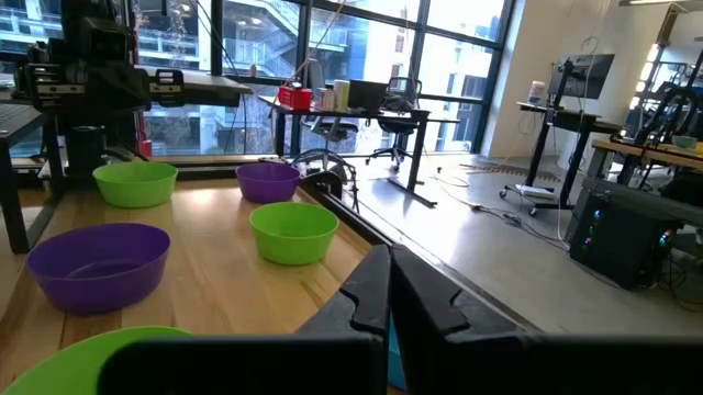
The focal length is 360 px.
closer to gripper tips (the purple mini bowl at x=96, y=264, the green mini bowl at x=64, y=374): green mini bowl
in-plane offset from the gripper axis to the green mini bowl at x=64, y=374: left 200 mm; down 131 mm
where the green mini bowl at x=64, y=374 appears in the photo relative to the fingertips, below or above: below
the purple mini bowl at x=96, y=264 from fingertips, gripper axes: left 300 mm; down 150 mm; forward 241 mm
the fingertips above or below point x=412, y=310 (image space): above
